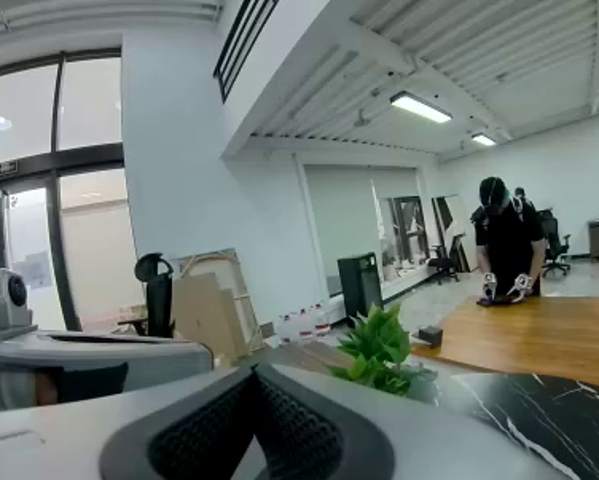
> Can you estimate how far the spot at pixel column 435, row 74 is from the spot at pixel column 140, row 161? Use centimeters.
335.0 cm
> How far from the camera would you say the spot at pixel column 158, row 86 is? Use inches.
95.2 in
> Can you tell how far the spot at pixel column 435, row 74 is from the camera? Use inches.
85.7 in
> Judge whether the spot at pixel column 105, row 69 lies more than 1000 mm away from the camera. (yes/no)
Yes
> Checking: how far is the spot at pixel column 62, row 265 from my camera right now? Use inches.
75.4 in
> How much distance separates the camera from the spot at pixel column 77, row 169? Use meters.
2.082 m
